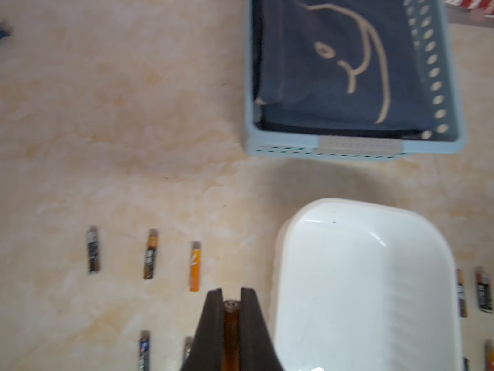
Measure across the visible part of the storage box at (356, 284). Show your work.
Real size ≈ 16.9 cm
Edges: (273, 284), (455, 284)
Apparent size = 455 - 273 = 182 px
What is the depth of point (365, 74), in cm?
18.8
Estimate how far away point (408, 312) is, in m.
0.22
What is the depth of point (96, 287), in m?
0.23
